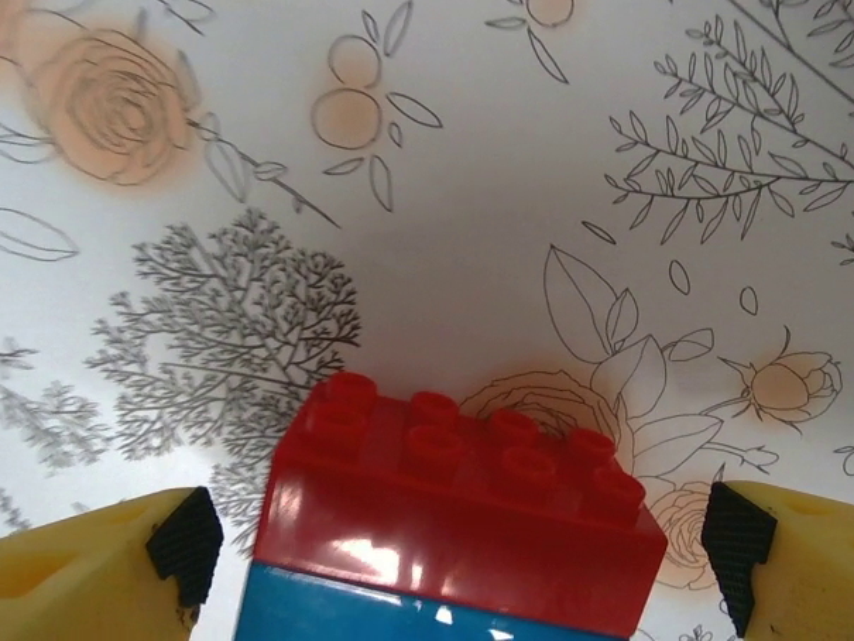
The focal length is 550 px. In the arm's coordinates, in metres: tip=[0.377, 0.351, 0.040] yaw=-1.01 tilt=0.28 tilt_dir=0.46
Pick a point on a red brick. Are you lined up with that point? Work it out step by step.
Red brick: at (466, 479)
Going straight down, the gripper lands at: (462, 511)
Offset right in the picture ≈ 0.001 m
Offset up in the picture ≈ 0.007 m
Picture right, in the arm's axes = (cos(yaw), sin(yaw)) = (cos(-1.01), sin(-1.01)) = (0.532, -0.847)
Picture up, in the arm's axes = (-sin(yaw), cos(yaw)) = (0.847, 0.532)
Move = offset right * picture right + offset up * picture up = 0.001 * (0.532, -0.847) + 0.007 * (0.847, 0.532) = (0.006, 0.003) m
New position = tip + move = (0.377, 0.351) + (0.006, 0.003) = (0.383, 0.354) m
Distance to move = sqrt(0.006^2 + 0.003^2) = 0.007 m
Lined up (within 0.02 m)? 0.007 < 0.02, so yes
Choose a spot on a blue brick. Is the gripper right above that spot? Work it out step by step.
Blue brick: at (425, 606)
Going straight down, the gripper lands at: (462, 511)
Offset right in the picture ≈ -0.006 m
Offset up in the picture ≈ -0.010 m
Picture right, in the arm's axes = (cos(yaw), sin(yaw)) = (cos(-1.01), sin(-1.01)) = (0.532, -0.847)
Picture up, in the arm's axes = (-sin(yaw), cos(yaw)) = (0.847, 0.532)
Move = offset right * picture right + offset up * picture up = -0.006 * (0.532, -0.847) + (-0.010) * (0.847, 0.532) = (-0.012, 0.000) m
New position = tip + move = (0.377, 0.351) + (-0.012, 0.000) = (0.365, 0.351) m
Distance to move = sqrt((-0.012)^2 + 0.000^2) = 0.012 m
Lined up (within 0.02 m)? 0.012 < 0.02, so yes
